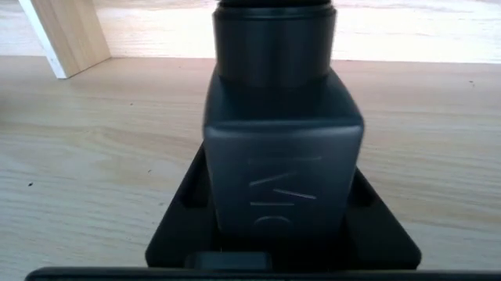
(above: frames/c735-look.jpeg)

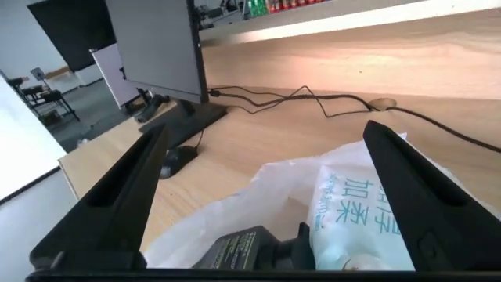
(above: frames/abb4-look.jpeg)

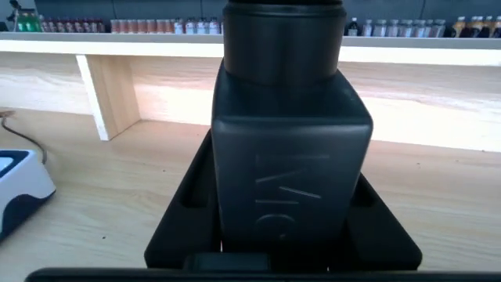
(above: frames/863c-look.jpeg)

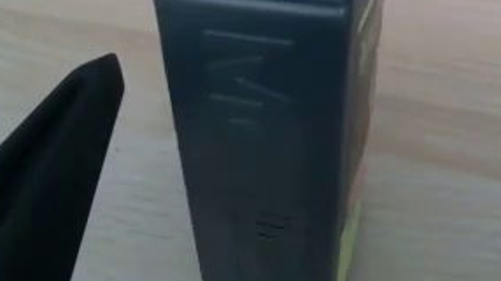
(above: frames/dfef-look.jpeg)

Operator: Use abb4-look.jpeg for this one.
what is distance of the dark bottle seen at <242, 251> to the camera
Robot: 20.2cm
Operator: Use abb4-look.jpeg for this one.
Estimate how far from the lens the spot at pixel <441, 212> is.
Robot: 7.5cm
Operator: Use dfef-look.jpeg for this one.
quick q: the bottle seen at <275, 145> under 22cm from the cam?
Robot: Yes
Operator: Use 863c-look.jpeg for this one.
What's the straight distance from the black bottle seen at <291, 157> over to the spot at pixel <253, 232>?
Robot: 2.7cm
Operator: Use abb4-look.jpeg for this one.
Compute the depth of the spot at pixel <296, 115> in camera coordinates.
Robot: 52.2cm
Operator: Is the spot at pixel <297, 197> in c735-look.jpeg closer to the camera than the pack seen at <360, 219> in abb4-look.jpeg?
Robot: Yes
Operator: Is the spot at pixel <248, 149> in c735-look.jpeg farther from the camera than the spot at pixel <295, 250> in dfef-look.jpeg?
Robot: No
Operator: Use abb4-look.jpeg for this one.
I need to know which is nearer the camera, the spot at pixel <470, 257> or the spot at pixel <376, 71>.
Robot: The spot at pixel <470, 257>
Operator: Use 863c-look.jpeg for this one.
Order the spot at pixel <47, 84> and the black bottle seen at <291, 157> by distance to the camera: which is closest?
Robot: The black bottle seen at <291, 157>
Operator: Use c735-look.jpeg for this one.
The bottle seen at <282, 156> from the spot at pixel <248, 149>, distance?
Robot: 0.8cm
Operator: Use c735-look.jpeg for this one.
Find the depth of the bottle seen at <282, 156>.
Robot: 6.0cm
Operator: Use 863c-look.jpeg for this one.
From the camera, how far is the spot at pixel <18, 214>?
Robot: 29.1cm
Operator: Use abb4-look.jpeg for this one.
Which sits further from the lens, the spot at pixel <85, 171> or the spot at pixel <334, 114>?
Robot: The spot at pixel <85, 171>
